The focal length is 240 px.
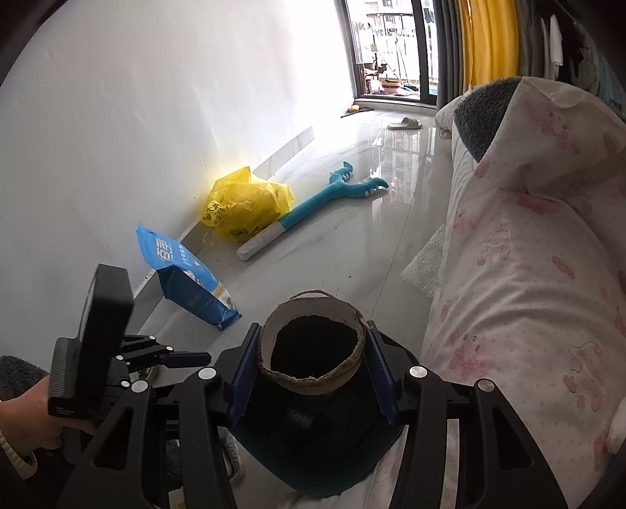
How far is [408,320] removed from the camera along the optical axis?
0.574 metres

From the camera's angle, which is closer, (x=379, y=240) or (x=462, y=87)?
(x=379, y=240)

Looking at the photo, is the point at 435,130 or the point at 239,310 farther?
the point at 435,130

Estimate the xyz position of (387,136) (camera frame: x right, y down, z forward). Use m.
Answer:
(0.465, -0.782, 1.280)

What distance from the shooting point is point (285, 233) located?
86.8 cm

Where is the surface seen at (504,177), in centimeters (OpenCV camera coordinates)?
(20.7, -9.4, 18.4)

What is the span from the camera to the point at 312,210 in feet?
2.941

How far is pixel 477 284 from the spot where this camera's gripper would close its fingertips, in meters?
0.171

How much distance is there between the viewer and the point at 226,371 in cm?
8.0

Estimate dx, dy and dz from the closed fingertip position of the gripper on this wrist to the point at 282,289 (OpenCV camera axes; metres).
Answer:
(-0.090, 0.039, 0.586)

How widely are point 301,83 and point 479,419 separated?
5.066 feet

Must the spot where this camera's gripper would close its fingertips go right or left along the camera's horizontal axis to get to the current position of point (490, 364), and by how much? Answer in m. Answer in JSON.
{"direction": "right", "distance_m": 0.126}

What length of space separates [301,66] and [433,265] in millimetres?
1303

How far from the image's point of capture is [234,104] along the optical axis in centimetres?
81.2

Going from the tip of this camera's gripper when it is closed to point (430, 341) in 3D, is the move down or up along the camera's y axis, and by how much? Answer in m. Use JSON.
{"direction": "down", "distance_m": 0.060}

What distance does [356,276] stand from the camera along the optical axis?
0.694m

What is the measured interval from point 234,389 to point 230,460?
21.85 inches

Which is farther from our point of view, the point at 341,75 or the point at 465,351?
the point at 341,75

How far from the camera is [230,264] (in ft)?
2.703

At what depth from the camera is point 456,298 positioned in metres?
0.225

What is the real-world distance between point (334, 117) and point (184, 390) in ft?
6.268

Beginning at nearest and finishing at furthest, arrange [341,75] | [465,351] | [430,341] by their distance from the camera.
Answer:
1. [465,351]
2. [430,341]
3. [341,75]

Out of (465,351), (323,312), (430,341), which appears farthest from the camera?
(430,341)

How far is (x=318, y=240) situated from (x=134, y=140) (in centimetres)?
71.5

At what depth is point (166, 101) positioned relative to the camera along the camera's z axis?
55.7 centimetres

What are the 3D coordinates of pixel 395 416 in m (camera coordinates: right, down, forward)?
(0.026, 0.048, 0.061)

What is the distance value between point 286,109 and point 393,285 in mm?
1069
